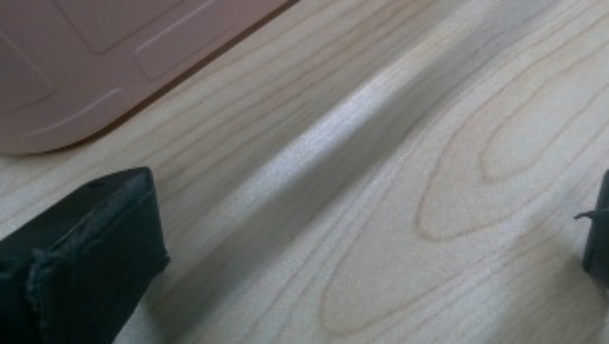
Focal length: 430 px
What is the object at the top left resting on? A wood-grain surface
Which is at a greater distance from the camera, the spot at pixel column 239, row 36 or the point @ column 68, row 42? The spot at pixel column 239, row 36
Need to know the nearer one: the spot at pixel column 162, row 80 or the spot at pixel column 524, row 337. The spot at pixel column 524, row 337
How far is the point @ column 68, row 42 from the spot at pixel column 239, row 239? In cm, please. 5.1 centimeters
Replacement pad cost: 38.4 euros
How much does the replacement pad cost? The replacement pad costs 38.4 euros.
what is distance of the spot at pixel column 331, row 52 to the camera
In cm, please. 11.9 centimeters
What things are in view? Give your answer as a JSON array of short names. ["wood-grain surface", "pinkish-brown object with a rounded corner", "two dark gripper fingers"]
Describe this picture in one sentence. A gripper's two dark fingers are seen over a pale wood-grain surface, with part of a smooth pinkish-brown object at the upper left.
